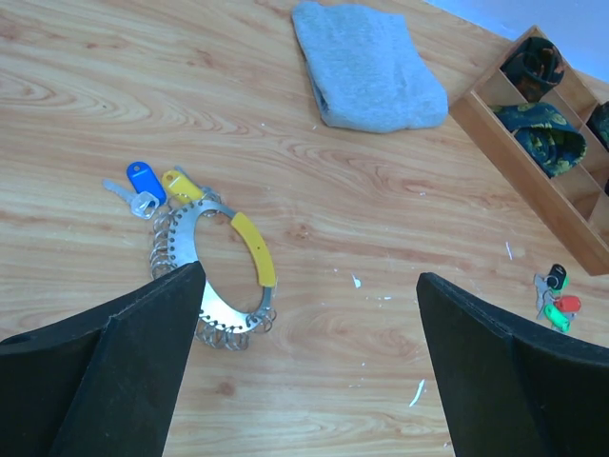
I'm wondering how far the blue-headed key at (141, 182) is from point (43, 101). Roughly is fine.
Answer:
Estimated: 11 cm.
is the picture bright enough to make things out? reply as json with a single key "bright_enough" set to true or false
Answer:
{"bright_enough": true}
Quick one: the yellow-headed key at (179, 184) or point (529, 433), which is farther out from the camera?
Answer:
The yellow-headed key at (179, 184) sits farther back.
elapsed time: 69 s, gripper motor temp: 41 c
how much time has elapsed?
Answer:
69 seconds have elapsed.
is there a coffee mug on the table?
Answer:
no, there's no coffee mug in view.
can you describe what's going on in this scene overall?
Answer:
a dark two-fingered gripper is reaching over a wood-grain tabletop. between and beyond its fingers are a curved metal piece lined with small rings and some colored keys, with a folded grayish-blue cloth further back. on the right there's a divided wooden box holding rolled dark patterned fabric, and a little cluster of colorful-headed keys near it.
